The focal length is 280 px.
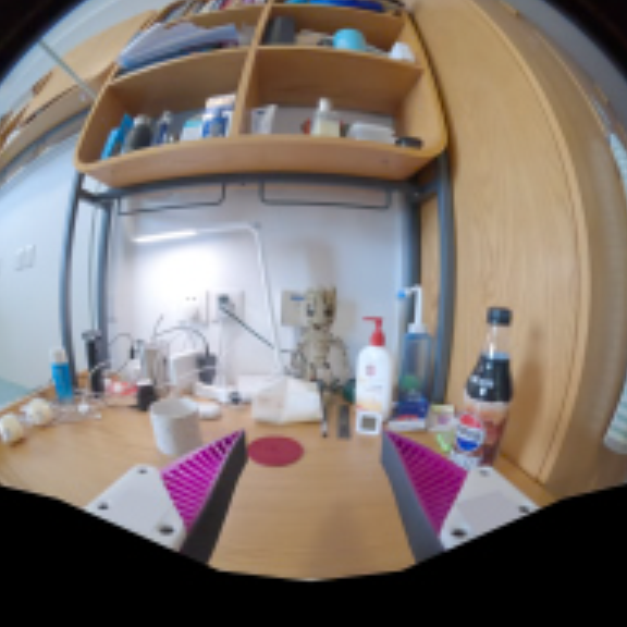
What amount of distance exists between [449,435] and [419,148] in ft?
1.819

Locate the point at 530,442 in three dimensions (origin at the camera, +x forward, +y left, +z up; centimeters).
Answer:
(29.7, -32.8, -19.1)

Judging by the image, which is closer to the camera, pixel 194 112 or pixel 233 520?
pixel 233 520

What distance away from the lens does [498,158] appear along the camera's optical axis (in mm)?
362

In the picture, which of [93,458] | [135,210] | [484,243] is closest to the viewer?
[93,458]

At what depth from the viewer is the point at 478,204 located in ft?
1.467

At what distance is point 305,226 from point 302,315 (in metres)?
0.238

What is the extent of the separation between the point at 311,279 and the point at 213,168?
374 mm

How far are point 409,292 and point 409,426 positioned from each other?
0.928 feet

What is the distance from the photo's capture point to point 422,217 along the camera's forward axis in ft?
2.236

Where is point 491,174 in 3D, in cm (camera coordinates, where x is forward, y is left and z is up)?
(39.2, -32.0, 25.2)

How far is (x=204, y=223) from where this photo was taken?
70.7cm

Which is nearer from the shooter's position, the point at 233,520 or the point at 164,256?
the point at 233,520

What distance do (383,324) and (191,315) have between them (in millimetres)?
519

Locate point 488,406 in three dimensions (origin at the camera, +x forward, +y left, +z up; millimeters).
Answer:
(260, -194, -101)

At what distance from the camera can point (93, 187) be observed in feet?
2.080

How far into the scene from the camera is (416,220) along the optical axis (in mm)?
697

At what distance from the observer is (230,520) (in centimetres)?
24.9

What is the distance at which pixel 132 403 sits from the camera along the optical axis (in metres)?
0.523

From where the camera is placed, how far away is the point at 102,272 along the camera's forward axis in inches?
25.36

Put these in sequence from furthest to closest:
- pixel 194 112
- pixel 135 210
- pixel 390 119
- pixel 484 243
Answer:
pixel 390 119 → pixel 194 112 → pixel 135 210 → pixel 484 243

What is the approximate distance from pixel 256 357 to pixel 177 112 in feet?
2.553

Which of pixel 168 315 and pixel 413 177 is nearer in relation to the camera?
pixel 413 177
